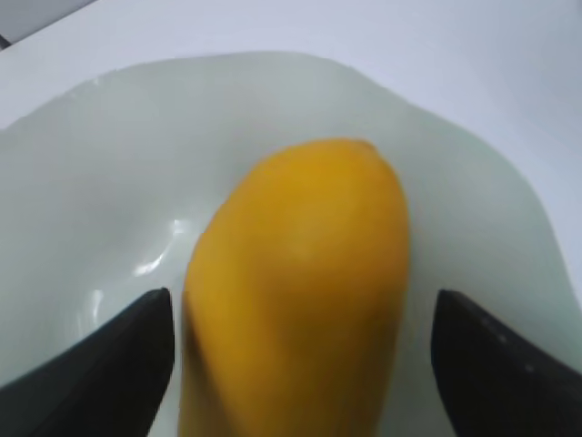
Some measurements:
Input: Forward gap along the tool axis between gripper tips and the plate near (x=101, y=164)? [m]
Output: 0.05 meters.
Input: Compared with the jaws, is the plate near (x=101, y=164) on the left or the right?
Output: Left.
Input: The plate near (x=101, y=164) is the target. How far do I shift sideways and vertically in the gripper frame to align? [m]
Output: Left 0.07 meters, up 0.03 meters.
